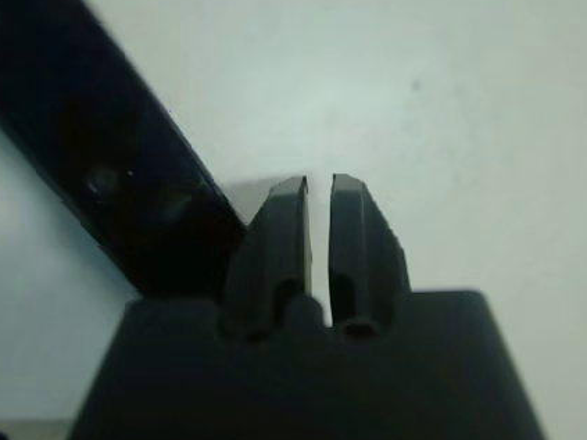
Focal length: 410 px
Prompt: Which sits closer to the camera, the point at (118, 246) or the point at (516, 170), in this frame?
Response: point at (118, 246)

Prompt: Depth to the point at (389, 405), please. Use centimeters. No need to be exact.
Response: 5

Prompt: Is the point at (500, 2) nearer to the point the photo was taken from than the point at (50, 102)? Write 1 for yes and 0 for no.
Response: 0

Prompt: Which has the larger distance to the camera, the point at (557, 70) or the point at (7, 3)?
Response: point at (557, 70)

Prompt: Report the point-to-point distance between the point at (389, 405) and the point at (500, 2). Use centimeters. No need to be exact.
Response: 17

